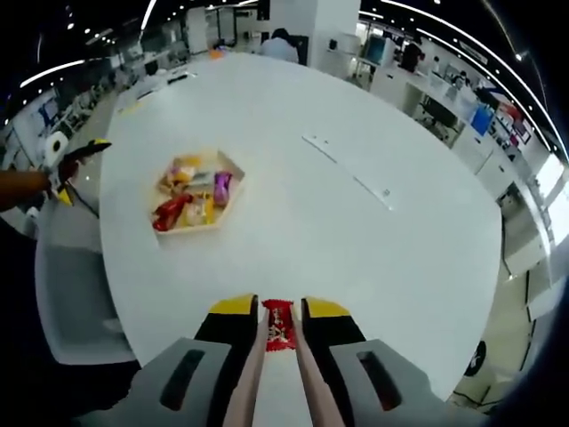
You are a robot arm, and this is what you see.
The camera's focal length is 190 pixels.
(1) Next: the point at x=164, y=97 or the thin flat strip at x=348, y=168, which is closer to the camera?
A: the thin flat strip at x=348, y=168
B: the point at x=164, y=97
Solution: A
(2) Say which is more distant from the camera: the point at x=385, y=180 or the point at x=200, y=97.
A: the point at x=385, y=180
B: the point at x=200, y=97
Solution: B
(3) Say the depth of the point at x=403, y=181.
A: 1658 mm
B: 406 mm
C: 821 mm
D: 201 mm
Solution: B
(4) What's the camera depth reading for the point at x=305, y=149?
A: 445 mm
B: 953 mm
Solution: A
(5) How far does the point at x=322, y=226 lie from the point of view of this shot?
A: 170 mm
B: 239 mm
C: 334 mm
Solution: C
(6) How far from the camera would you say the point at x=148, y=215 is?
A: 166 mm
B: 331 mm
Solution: B
